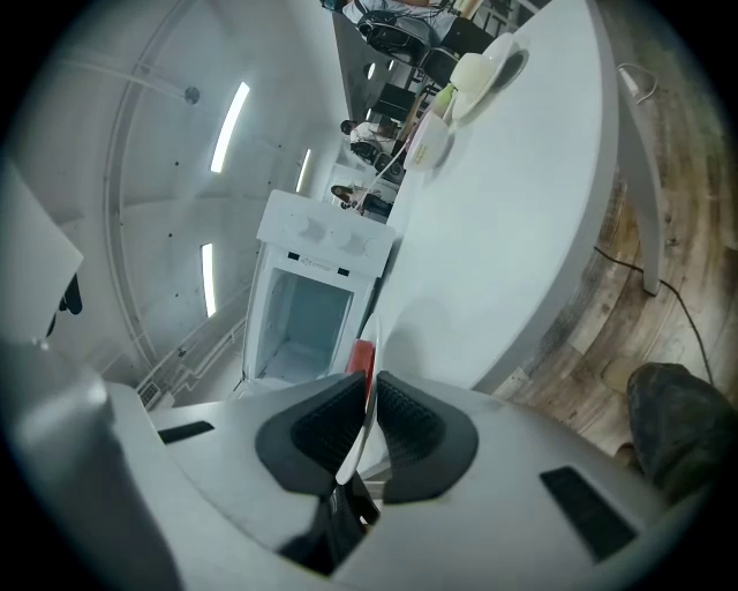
Of pixel column 241, row 261 and pixel column 263, row 333, which lies nearer to the camera? Use a full sentence.
Answer:
Looking at pixel column 241, row 261 and pixel column 263, row 333, what sits nearer the lens is pixel column 263, row 333.
At what distance from the camera does pixel column 228, row 287 appear? Use a full sentence.
Answer:
The camera sees pixel column 228, row 287 at a depth of 3561mm.
I'd like to know the distance between pixel column 303, row 259 and pixel column 324, row 427. Use a full sentence.
Answer:
The direct distance between pixel column 303, row 259 and pixel column 324, row 427 works out to 304mm.
What depth would a depth sensor at the camera report for pixel column 314, row 253? Use a full sentence.
Answer:
Pixel column 314, row 253 lies at roughly 295mm from the camera.
